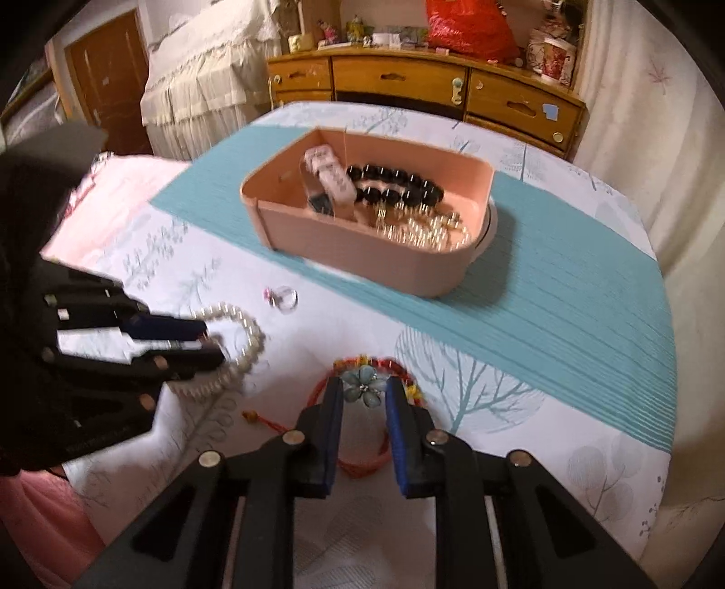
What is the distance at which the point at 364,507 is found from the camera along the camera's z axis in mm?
117

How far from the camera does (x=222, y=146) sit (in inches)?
13.80

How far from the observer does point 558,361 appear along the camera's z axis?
0.150 metres

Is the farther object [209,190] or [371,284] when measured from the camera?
[209,190]

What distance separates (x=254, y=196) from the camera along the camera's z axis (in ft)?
0.647

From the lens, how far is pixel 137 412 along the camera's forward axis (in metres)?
0.078

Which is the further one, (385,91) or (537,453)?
(385,91)

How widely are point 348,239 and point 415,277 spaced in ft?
0.151

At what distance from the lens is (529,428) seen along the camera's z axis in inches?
5.14

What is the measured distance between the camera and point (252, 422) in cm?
14.3

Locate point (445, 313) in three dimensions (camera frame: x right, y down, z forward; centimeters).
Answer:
(5.2, 0.1, 17.3)

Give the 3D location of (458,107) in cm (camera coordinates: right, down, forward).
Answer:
(29.4, -63.6, 65.3)

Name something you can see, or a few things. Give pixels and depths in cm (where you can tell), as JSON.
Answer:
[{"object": "pearls", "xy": [247, 358], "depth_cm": 16.4}, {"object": "tray", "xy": [363, 258], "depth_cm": 17.1}, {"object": "red cord bracelet", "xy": [363, 467]}, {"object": "pale blue flower charm", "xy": [369, 396], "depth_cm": 14.1}]

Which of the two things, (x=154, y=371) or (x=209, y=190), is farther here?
(x=209, y=190)

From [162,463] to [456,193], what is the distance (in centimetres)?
32.0

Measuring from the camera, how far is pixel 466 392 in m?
0.146

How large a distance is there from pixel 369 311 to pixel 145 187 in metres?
0.865

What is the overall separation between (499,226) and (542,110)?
69.2 centimetres
